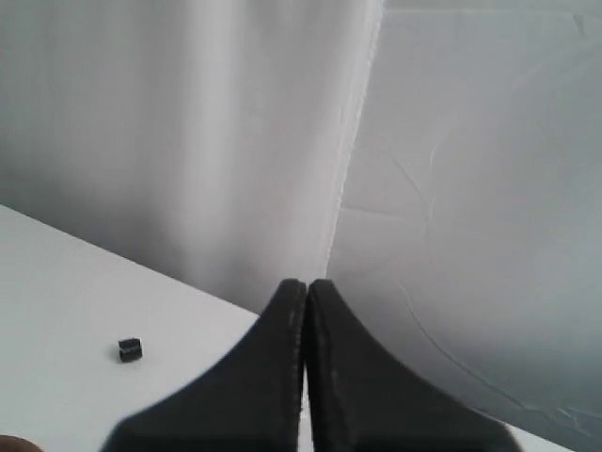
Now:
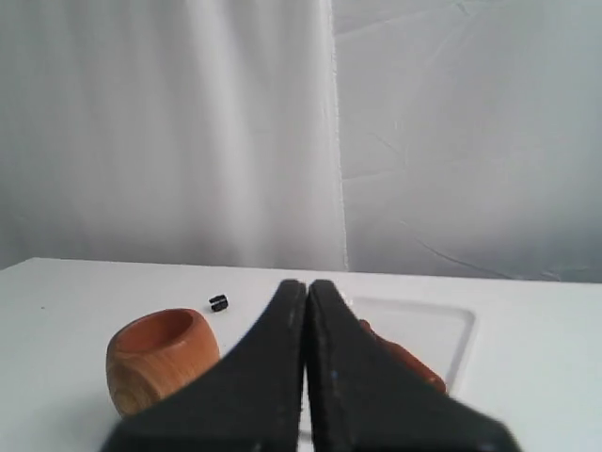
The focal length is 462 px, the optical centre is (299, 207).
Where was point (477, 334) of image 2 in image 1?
out of view
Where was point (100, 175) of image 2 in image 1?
[36, 109]
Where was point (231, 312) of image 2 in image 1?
[143, 369]
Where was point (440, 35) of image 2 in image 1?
[534, 57]
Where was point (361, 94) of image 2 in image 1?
[396, 107]
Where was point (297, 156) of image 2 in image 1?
[289, 163]
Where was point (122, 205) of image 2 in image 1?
[58, 154]
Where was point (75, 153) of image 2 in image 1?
[11, 72]
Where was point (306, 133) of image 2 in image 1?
[308, 136]
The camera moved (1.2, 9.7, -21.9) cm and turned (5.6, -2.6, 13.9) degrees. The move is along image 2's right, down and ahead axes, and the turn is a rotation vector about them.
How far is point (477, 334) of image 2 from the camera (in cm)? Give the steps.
Same point in image 1: out of view, so can't triangulate
Depth ≈ 55.2 cm
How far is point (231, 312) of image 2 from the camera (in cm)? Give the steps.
Same point in image 1: (143, 369)
Lens distortion: small
Corrected for the turn = (143, 369) rotated by (-5.6, 2.6, -13.9) degrees = (210, 451)
Parallax in y = 451 − 312 = 139 px
Pixels from centre = 451 − 207 = 244 px
Depth = (focal length × move down − pixels from centre × move ahead) / parallax = (462 × 9.7 − 244 × (-21.9)) / 139 = (4481.4 − (-5343.6)) / 139 = 9825 / 139 = 70.7 cm
